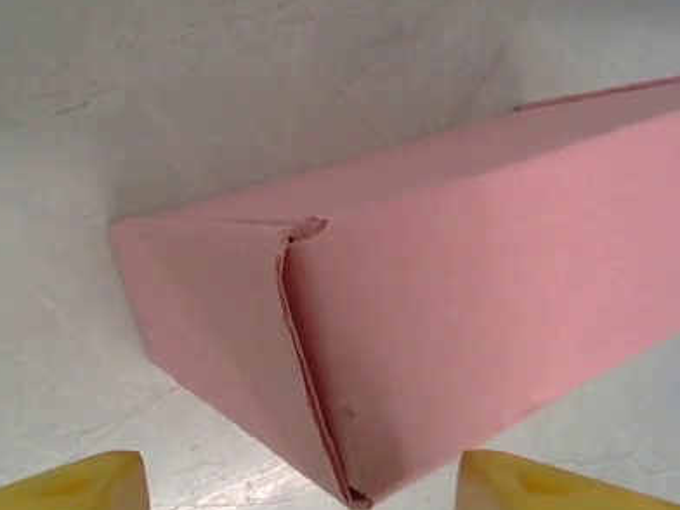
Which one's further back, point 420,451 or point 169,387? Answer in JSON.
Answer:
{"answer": "point 169,387"}
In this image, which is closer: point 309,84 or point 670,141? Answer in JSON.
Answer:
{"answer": "point 670,141"}
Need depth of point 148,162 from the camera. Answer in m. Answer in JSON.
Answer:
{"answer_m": 0.179}
